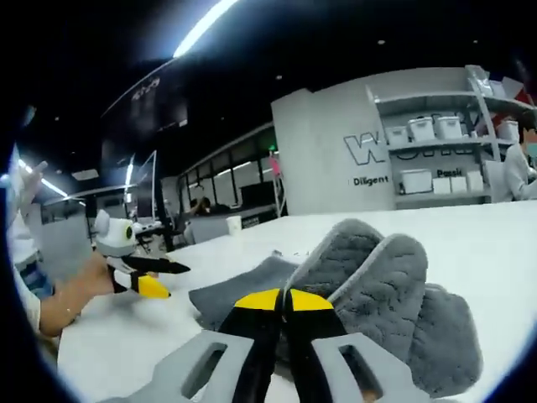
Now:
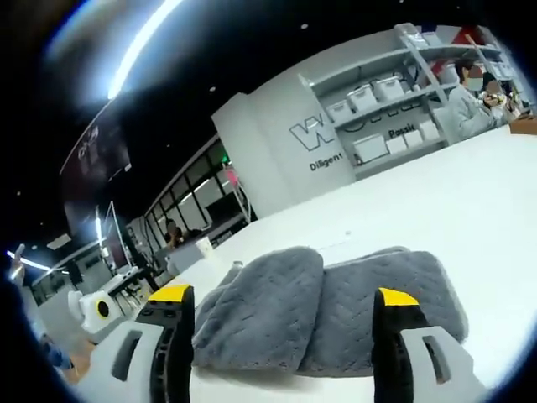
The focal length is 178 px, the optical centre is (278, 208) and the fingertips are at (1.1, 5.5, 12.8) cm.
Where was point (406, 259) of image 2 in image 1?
[445, 299]
